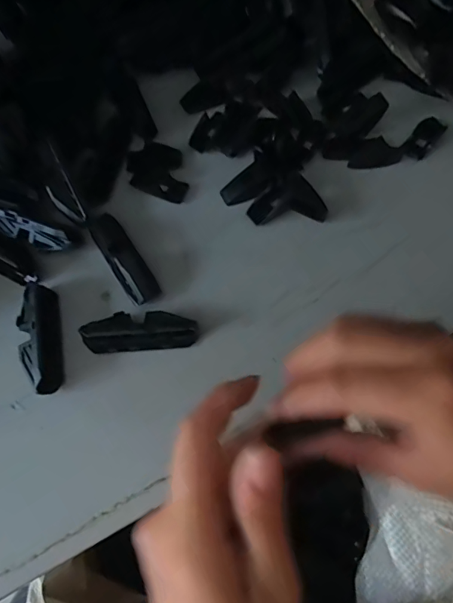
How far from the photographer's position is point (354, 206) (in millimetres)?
341

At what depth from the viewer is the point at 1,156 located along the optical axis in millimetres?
312

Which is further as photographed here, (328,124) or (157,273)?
(328,124)

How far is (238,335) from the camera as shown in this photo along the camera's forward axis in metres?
0.299

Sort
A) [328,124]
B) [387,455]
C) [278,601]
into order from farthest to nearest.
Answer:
[328,124]
[387,455]
[278,601]

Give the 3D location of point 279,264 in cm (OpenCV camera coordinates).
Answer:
(3.7, -2.6, 32.1)

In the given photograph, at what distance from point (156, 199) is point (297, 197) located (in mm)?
103

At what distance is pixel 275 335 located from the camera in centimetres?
29.9

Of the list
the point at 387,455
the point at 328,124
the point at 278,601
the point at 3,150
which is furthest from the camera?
the point at 328,124

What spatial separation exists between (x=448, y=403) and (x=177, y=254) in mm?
203

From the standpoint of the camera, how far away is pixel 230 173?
343 mm

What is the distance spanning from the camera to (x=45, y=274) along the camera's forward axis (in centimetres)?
31.6

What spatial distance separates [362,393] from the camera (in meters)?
0.185

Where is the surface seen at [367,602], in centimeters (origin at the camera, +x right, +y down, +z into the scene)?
(12.8, 27.4, 41.7)

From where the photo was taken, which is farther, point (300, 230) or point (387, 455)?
point (300, 230)

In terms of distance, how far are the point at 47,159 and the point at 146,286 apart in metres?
0.112

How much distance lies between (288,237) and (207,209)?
6.3cm

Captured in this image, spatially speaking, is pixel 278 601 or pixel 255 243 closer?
pixel 278 601

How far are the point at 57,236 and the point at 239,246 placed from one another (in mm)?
124

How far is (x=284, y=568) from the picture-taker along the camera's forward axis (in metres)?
0.176

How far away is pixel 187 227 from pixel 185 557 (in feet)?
0.720

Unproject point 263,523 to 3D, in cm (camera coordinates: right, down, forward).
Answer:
(1.4, 8.4, 17.2)

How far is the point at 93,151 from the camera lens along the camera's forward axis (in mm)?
340
